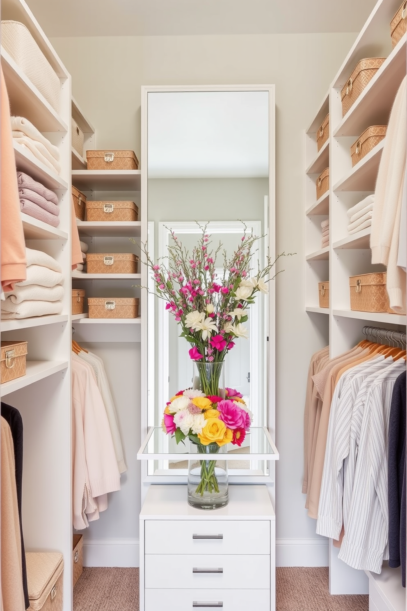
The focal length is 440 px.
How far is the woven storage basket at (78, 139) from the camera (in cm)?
231.4
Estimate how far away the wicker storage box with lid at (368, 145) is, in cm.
167.4
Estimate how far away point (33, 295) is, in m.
1.583
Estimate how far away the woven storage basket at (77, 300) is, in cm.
222.5
